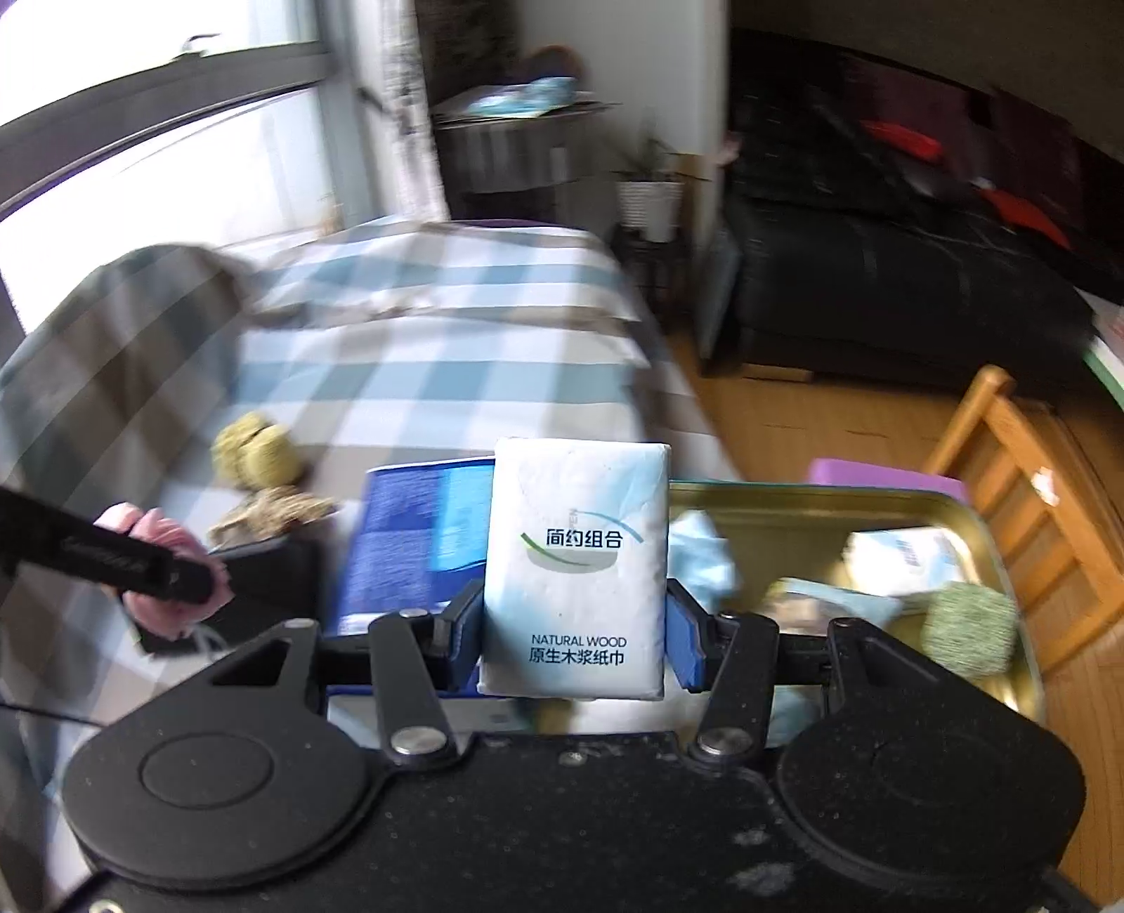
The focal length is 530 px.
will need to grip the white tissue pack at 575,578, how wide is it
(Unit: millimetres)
approximately 43 millimetres
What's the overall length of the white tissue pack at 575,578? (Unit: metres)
approximately 0.062 metres
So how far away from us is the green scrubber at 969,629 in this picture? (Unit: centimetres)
approximately 21.3 centimetres
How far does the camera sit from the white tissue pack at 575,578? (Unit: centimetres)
approximately 12.0 centimetres
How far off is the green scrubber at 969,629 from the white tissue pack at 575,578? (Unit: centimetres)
approximately 24.0 centimetres
